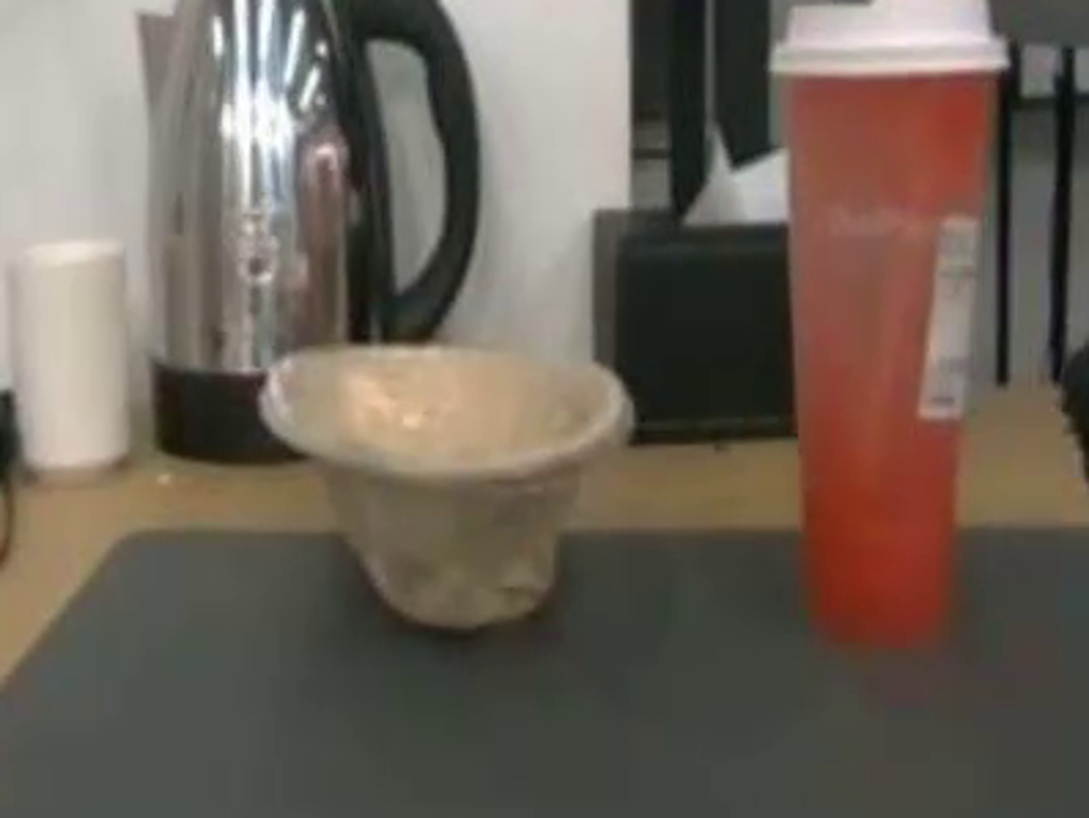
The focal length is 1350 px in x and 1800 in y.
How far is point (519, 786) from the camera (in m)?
0.437
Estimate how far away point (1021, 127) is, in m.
2.831
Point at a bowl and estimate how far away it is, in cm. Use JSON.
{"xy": [445, 470], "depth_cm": 49.0}
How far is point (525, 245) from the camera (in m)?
0.916
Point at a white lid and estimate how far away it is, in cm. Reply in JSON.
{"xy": [928, 31], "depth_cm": 48.7}
